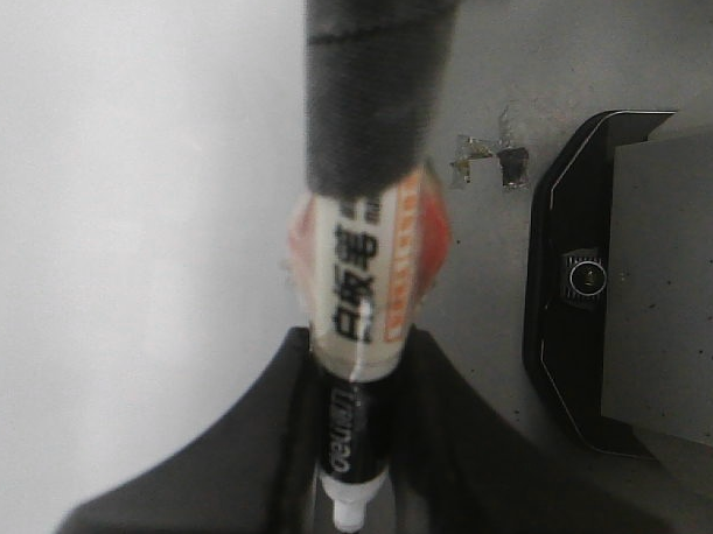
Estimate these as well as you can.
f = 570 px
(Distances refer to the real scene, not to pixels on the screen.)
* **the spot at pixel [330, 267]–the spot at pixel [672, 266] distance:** 70.2 centimetres
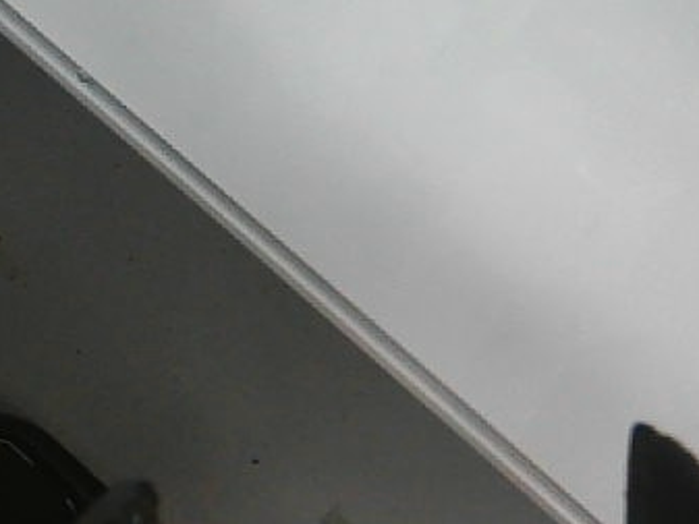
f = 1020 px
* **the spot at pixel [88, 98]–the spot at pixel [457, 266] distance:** 20.4 centimetres
